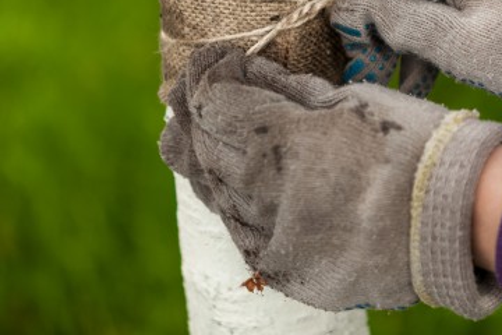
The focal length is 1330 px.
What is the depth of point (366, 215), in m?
0.61
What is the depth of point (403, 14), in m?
0.71
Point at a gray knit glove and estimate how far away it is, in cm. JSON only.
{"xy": [336, 184], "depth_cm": 61.8}
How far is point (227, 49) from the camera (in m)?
0.70
